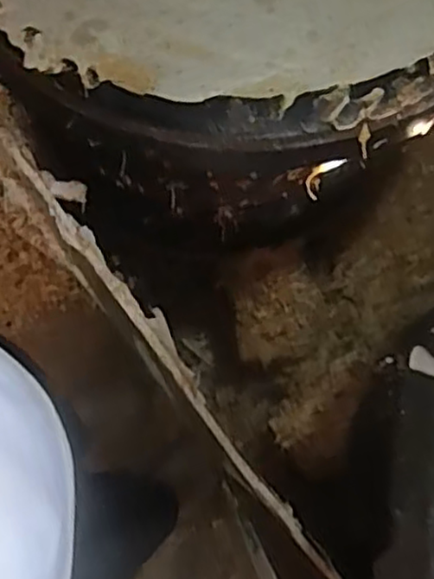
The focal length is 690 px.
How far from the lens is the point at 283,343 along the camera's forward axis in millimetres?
1020

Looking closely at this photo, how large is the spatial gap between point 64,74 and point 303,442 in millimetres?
635

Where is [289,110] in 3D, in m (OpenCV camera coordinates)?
(0.061, -0.153, 0.576)

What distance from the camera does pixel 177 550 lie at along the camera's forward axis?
3.699 ft

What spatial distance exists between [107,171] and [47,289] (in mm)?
561

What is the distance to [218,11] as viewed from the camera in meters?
0.579

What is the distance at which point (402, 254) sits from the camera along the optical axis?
3.847 feet

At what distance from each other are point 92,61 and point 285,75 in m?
0.168

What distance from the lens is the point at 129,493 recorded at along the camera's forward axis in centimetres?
121.0

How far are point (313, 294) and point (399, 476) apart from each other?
478mm

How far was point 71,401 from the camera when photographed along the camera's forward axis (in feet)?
4.164

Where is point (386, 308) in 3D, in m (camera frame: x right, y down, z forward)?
(0.276, 0.025, 1.165)

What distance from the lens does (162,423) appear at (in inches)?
49.21

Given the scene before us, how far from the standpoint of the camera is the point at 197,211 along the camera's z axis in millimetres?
823

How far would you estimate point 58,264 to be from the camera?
1.270m

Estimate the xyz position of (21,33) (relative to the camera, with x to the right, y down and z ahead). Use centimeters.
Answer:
(-17.3, -22.6, 57.9)
